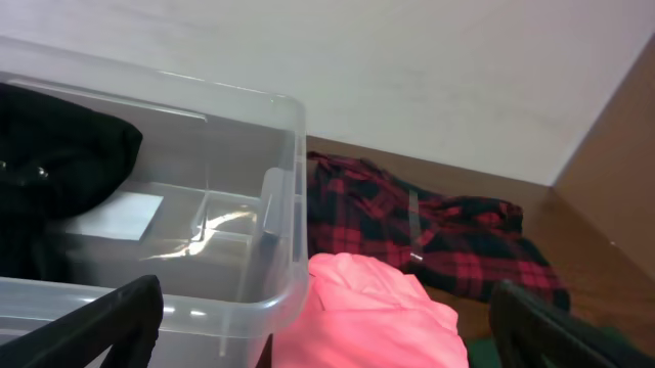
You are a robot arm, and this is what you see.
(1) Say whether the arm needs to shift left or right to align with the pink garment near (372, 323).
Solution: right
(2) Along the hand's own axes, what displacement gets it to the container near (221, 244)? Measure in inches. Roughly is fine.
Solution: left by 4 inches, down by 5 inches, forward by 8 inches
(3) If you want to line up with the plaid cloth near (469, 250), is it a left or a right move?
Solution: right
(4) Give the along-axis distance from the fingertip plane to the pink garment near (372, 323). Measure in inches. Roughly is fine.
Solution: approximately 4 inches
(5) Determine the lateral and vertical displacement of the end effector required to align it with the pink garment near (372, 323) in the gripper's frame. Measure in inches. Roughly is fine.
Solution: right by 1 inch; down by 5 inches
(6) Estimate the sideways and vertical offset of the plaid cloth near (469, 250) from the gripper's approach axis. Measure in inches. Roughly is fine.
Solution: right by 6 inches, down by 6 inches
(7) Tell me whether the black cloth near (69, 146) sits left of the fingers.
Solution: yep
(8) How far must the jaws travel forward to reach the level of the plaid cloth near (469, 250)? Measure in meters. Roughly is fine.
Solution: approximately 0.23 meters
